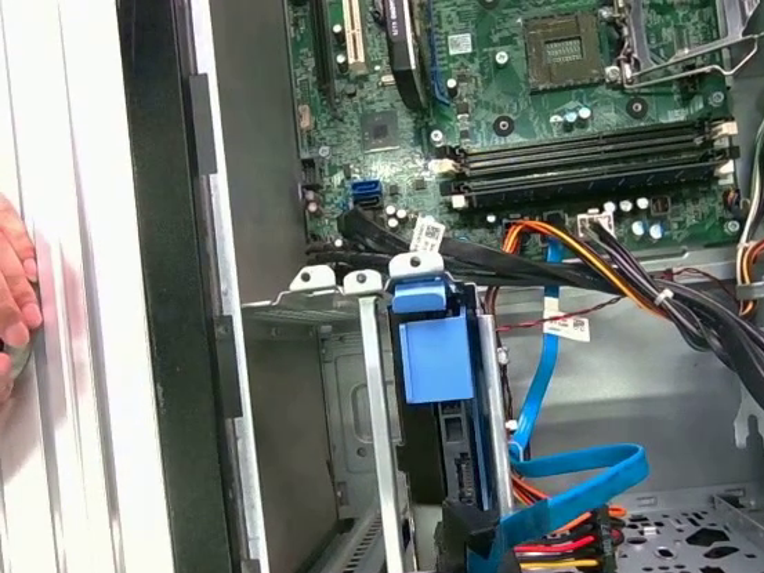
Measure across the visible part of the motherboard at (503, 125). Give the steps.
Physical size ≈ 24.0 cm
Opposite edges: (297, 125), (734, 125)
Size in pixels = 734 - 297 = 437 px
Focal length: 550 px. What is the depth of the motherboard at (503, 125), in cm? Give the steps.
Distance from the camera = focal length · physical size / size in pixels = 550 · 24.0 / 437 = 30.2 cm
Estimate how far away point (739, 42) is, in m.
0.280
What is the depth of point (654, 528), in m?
0.289
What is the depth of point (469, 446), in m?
0.178
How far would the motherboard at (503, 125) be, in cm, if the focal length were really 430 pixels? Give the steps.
Distance from the camera = focal length · physical size / size in pixels = 430 · 24.0 / 437 = 23.6 cm
